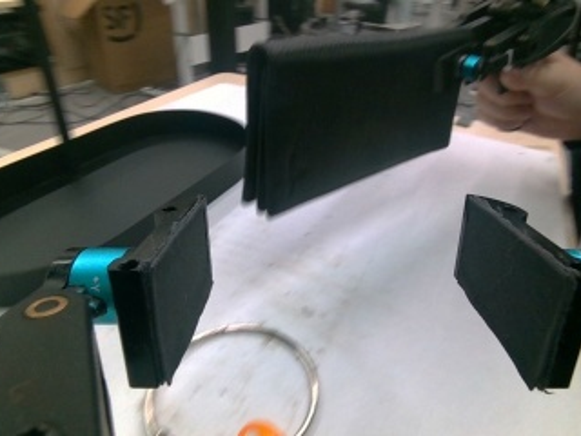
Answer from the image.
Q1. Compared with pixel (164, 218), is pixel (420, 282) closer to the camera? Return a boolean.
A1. false

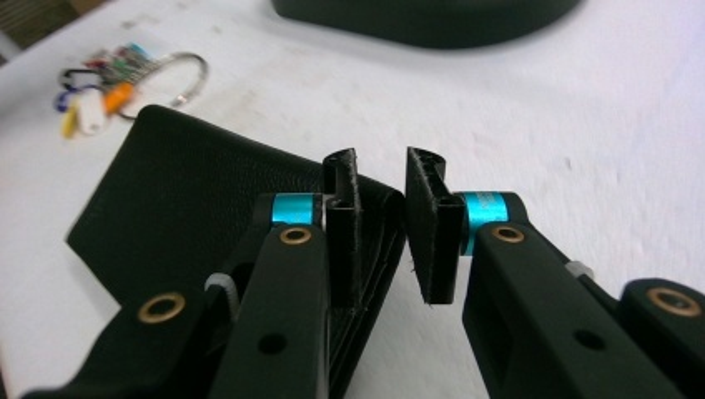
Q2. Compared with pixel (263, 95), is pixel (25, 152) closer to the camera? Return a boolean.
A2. false

